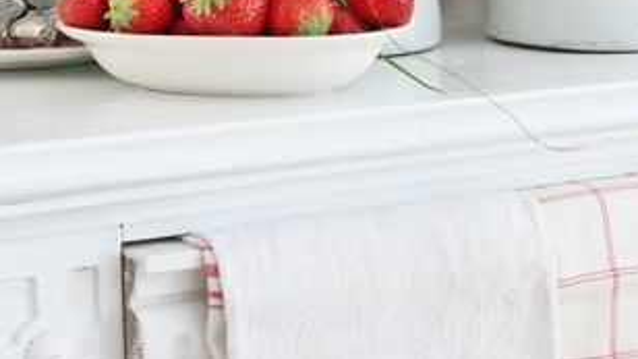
Question: What's the distance from my viewpoint to the white ceramic bowl at (233, 63), in cm? Round it.
Answer: About 179 centimeters.

